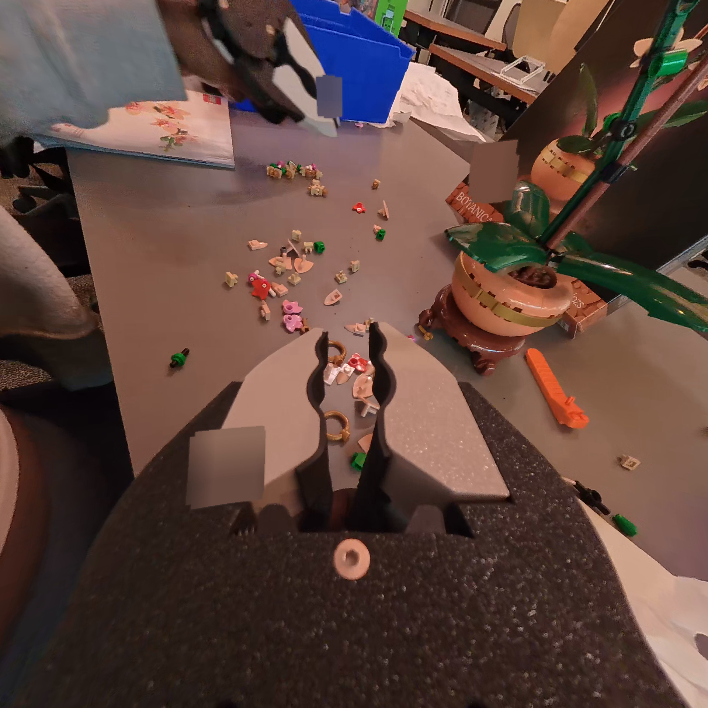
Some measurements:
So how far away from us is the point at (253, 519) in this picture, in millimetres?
Close to 63 mm.

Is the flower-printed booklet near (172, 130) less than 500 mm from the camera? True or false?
True.

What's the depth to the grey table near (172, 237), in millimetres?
242 mm from the camera.

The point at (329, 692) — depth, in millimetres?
It's 37 mm away.

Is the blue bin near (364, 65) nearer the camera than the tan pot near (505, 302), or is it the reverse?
It looks like the tan pot is nearer.

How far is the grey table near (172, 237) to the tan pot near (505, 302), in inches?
They're about 10.1 in apart.

